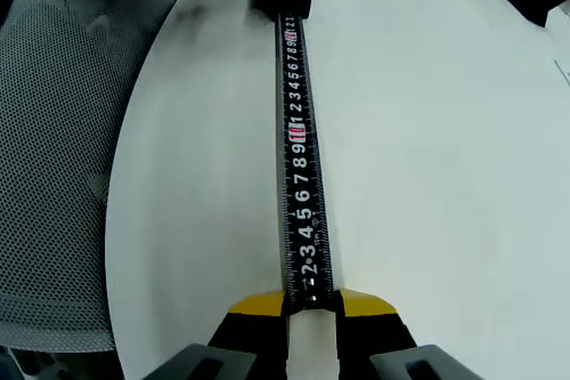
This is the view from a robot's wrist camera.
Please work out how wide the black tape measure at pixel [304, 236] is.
I'd put it at 2.3 centimeters.

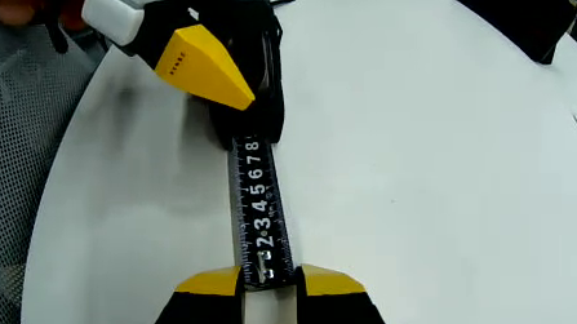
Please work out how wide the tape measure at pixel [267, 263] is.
I'd put it at 2.5 centimeters.

